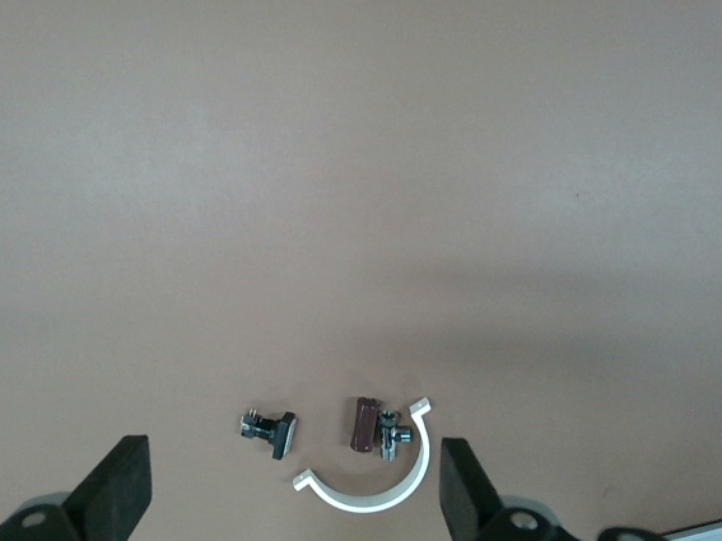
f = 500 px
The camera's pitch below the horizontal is 82 deg.
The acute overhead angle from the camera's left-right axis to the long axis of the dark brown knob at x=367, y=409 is 81 deg.
